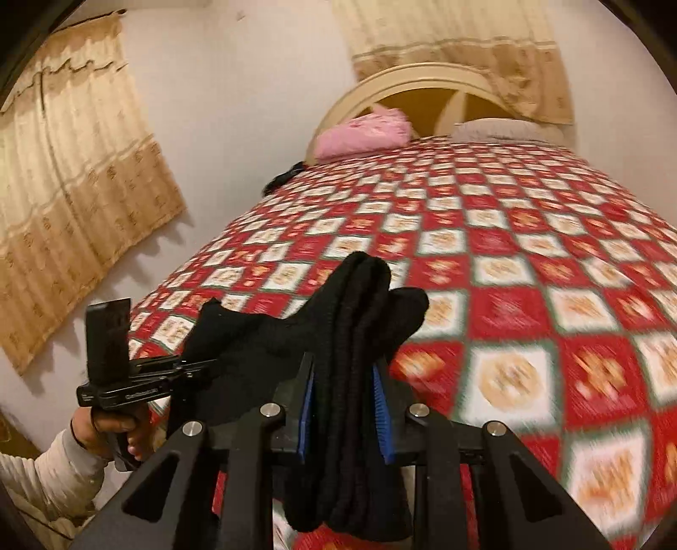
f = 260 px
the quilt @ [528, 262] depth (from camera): 30.4 cm
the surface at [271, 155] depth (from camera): 204.3 cm
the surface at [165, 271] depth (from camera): 143.6 cm
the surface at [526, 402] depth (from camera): 15.2 cm
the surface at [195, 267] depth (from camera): 73.4 cm
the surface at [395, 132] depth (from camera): 125.6 cm
